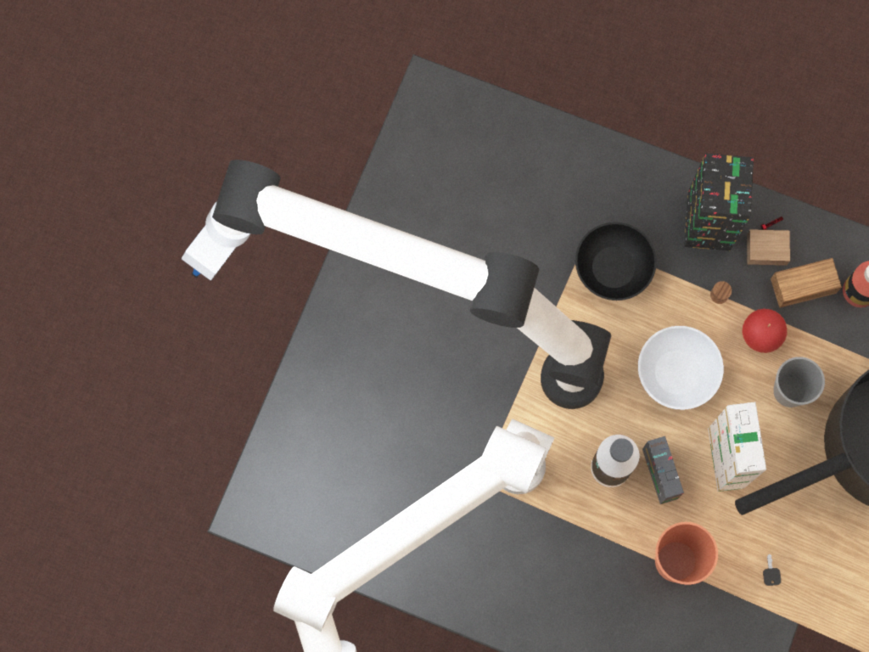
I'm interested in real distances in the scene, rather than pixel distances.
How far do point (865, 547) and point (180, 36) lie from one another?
1.718 metres

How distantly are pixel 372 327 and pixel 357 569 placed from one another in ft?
1.999

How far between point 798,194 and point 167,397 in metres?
1.253

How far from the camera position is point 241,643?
10.548 ft

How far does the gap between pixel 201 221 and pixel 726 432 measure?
53.44 inches

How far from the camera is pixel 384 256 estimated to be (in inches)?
85.07

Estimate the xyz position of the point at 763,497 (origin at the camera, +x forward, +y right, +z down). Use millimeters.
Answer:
(2353, 433, 225)

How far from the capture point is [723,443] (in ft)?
7.889

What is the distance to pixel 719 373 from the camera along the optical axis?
8.212 ft

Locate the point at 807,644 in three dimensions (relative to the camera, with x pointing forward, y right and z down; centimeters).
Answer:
(321.1, 67.1, 57.3)

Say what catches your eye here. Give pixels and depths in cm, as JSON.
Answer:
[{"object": "cup", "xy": [798, 382], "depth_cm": 252.6}]

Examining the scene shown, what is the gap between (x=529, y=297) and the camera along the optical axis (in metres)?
2.141

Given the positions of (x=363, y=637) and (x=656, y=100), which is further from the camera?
(x=656, y=100)

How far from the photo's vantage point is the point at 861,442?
250.6cm

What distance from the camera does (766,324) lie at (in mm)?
2490

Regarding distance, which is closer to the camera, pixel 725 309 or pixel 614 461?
pixel 614 461

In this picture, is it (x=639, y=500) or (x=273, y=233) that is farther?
(x=273, y=233)

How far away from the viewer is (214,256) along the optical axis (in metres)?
2.303
